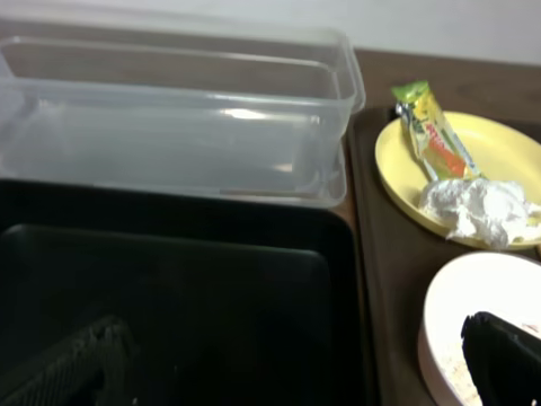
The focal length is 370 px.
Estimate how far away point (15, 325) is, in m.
0.228
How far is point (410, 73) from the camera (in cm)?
50.2
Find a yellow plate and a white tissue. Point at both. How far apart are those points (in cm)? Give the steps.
Yellow plate: pixel (511, 158), depth ~ 37.6 cm
White tissue: pixel (480, 206), depth ~ 27.6 cm
Offset across the image ~ 9.7 cm
Depth offset = 37.6 - 27.6 = 10.0 cm
Straight-line distance = sqrt(offset across the image**2 + depth offset**2) = sqrt(9.7**2 + 10.0**2) = 13.9 cm
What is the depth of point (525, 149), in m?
0.371
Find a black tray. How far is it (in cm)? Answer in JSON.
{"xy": [222, 275], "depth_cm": 26.7}
